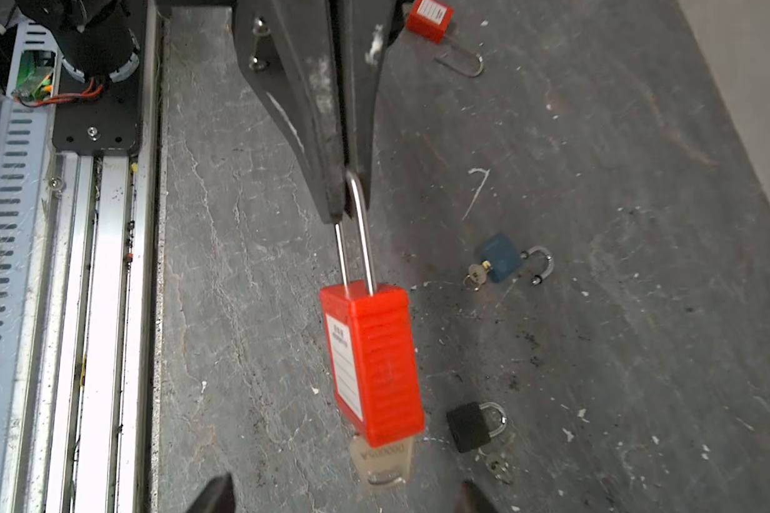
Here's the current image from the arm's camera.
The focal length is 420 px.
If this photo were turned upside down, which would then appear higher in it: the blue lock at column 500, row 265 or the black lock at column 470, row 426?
the black lock
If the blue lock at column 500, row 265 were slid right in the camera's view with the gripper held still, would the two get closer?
no
